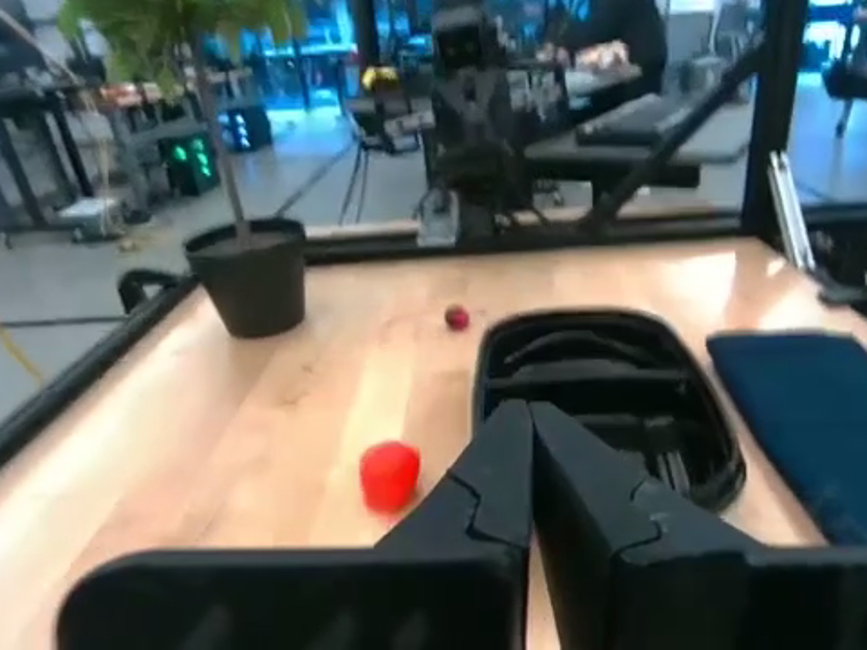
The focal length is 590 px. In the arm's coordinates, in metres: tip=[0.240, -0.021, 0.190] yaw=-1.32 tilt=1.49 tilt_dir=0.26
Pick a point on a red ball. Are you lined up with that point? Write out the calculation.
Red ball: at (389, 466)
Spot straight below the gripper: below the picture
Offset right in the picture: about -0.078 m
Offset up in the picture: about 0.204 m
Picture right, in the arm's axes = (cos(yaw), sin(yaw)) = (cos(-1.32), sin(-1.32)) = (0.248, -0.969)
Picture up, in the arm's axes = (-sin(yaw), cos(yaw)) = (0.969, 0.248)
Move = offset right * picture right + offset up * picture up = -0.078 * (0.248, -0.969) + 0.204 * (0.969, 0.248) = (0.178, 0.126) m
Target = tip + move = (0.240, -0.021) + (0.178, 0.126) = (0.418, 0.105) m
Length of the move = sqrt(0.178^2 + 0.126^2) = 0.218 m
Lined up (within 0.02 m)? 0.218 >= 0.02, so no
